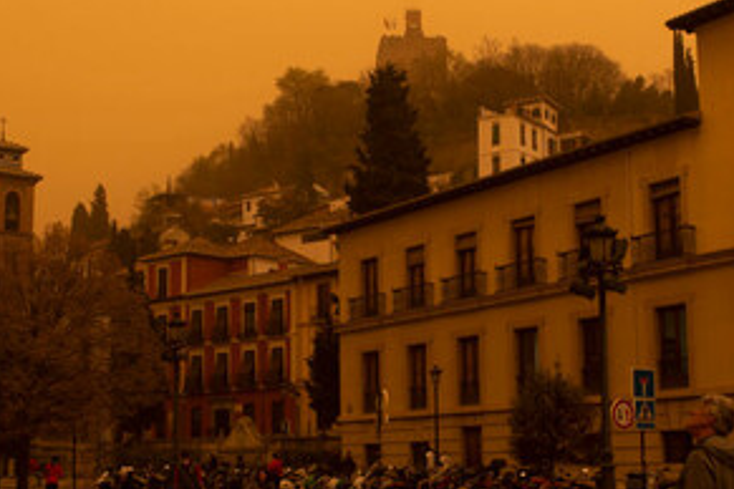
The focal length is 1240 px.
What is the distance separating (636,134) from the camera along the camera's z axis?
37.1 meters

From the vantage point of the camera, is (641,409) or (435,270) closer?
(641,409)

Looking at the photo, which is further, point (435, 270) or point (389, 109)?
point (389, 109)

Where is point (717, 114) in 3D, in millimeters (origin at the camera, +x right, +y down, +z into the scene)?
(9902, -3669, 34578)

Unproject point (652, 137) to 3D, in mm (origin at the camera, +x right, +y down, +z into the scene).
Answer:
(8541, -3211, 36759)

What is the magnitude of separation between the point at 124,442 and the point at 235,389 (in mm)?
6605

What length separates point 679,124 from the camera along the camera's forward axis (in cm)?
3549

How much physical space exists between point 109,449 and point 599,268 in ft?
169

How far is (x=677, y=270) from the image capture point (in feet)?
116

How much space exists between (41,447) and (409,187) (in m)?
24.9

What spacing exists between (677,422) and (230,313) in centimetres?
3944

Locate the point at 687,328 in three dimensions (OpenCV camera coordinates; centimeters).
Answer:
(917, 242, 3494)

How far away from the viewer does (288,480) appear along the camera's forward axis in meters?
43.4

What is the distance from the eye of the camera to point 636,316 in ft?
120

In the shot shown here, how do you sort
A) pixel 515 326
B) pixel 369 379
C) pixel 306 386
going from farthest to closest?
pixel 306 386, pixel 369 379, pixel 515 326

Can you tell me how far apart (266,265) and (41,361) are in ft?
119

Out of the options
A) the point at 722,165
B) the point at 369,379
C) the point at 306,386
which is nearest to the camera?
the point at 722,165

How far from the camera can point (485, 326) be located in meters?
42.5

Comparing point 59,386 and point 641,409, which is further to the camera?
point 59,386

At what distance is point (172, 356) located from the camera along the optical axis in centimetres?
2636

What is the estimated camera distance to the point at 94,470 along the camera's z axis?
200ft

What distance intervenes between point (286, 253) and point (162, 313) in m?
8.13

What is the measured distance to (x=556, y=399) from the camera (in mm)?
31571
